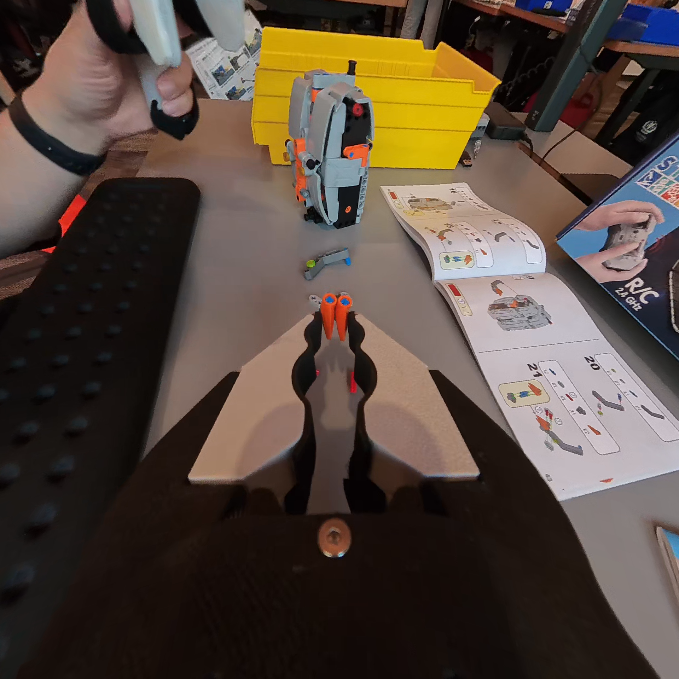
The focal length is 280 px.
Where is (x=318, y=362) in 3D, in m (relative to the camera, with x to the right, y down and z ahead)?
(-0.015, 0.017, 0.211)

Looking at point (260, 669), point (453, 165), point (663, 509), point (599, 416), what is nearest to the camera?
point (260, 669)

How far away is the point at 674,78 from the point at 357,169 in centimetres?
272.7

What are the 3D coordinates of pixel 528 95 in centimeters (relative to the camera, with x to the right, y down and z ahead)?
(155.4, -200.8, 234.2)

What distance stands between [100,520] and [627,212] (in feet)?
1.39

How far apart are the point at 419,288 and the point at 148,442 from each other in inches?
9.40

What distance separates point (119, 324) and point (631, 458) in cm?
34.9

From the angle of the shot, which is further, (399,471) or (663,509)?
(663,509)

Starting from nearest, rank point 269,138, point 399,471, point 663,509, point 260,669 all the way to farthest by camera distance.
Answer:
point 260,669 < point 399,471 < point 663,509 < point 269,138

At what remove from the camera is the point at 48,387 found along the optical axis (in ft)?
0.54

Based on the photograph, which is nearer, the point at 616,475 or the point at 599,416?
the point at 616,475

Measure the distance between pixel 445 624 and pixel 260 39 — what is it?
66.21 inches

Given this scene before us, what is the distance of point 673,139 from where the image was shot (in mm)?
225

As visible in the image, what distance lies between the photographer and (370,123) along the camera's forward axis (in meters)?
0.24

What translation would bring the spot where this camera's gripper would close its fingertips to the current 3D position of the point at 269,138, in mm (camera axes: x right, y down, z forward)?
(-86, -237, 202)

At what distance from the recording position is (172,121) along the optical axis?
252 millimetres

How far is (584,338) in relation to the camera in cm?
24.0

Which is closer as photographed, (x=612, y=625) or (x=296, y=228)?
(x=612, y=625)

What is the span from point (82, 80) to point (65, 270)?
0.465 feet

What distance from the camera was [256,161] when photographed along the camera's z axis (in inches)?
15.27

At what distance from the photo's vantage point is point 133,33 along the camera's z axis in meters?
0.19

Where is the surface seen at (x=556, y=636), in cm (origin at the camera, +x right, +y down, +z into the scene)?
(3.0, 4.1, 4.0)

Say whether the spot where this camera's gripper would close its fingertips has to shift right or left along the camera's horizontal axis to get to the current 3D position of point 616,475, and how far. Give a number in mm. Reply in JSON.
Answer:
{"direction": "right", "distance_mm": 174}

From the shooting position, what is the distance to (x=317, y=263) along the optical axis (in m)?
0.26

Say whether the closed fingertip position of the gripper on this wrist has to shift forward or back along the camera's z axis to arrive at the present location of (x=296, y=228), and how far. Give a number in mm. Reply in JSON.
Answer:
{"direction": "forward", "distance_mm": 153}

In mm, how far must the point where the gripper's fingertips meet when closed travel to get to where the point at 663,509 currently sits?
227

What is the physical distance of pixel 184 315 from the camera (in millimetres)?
227
